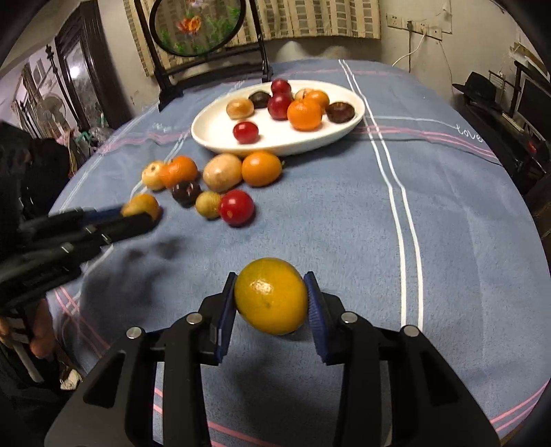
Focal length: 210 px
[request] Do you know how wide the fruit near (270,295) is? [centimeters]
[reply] 3.6cm
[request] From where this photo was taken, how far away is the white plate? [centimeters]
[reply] 30.7cm
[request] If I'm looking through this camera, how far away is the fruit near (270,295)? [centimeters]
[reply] 9.2cm
